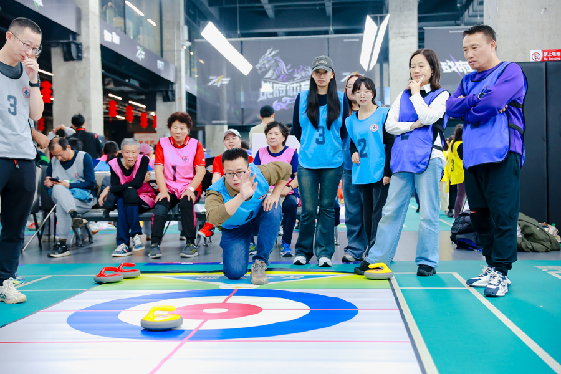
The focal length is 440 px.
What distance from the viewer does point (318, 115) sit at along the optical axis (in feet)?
12.6

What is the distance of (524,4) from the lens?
5.82 m

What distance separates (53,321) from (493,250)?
2767 mm

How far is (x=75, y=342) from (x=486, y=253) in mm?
2664

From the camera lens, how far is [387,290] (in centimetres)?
300

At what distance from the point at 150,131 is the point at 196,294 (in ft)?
91.7

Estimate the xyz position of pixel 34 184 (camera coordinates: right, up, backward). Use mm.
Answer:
(-1704, 19, -3061)

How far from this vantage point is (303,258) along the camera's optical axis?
3951 mm

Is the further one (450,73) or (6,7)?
(450,73)

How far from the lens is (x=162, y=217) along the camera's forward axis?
4707 mm

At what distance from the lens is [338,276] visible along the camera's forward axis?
11.3ft

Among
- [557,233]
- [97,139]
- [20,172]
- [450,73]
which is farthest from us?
[450,73]

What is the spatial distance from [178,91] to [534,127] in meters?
14.0

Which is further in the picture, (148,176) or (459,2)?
(459,2)

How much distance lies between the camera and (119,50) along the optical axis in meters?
12.5

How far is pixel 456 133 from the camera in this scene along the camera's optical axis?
7.17 metres

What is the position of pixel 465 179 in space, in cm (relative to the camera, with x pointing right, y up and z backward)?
(130, 5, -311)

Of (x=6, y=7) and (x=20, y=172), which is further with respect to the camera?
(x=6, y=7)

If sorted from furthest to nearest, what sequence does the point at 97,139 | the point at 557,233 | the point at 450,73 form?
the point at 450,73
the point at 97,139
the point at 557,233

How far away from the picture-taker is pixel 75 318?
2.49 m

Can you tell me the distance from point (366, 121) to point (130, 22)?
12350 mm

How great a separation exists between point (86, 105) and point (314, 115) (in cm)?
866

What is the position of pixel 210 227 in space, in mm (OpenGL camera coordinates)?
(-778, -457, -4945)
